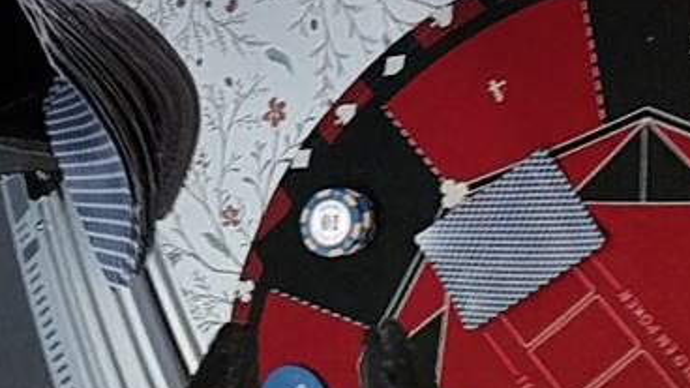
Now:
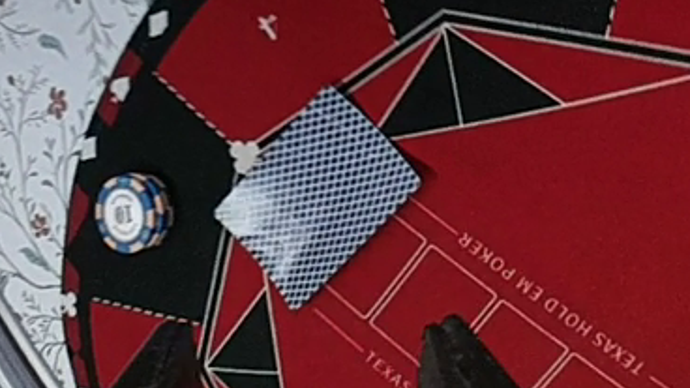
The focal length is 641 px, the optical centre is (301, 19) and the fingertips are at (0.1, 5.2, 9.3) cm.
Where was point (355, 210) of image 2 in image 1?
[542, 255]
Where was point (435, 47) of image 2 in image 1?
[634, 135]
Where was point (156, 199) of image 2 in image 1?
[365, 215]
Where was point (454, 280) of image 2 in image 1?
[607, 327]
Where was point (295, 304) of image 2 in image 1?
[471, 325]
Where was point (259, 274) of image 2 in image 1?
[442, 295]
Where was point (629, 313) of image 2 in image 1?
out of view
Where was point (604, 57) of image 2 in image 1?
out of view
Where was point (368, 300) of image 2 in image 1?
[532, 333]
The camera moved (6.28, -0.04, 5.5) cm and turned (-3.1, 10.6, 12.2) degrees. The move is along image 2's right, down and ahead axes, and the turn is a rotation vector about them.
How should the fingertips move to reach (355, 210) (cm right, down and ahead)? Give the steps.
Same point in image 1: (542, 255)
Lens distortion: too large to triangulate
Depth by eye ≈ 26.1 cm
Right of the camera ≈ 2.3 cm
Down from the camera ≈ 8.1 cm
Offset = (right, down, depth) − fingertips = (2.3, 8.1, 26.1) − (0.1, 5.2, 9.3) = (2.2, 2.9, 16.8) cm
If I closed now, would that point be between the fingertips? no
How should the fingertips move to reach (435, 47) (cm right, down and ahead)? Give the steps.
Same point in image 1: (634, 135)
Lens distortion: too large to triangulate
Depth by eye ≈ 26.1 cm
Right of the camera ≈ 5.6 cm
Down from the camera ≈ 1.2 cm
Offset = (right, down, depth) − fingertips = (5.6, 1.2, 26.1) − (0.1, 5.2, 9.3) = (5.5, -4.0, 16.8) cm
If I closed now, would that point be between the fingertips? no
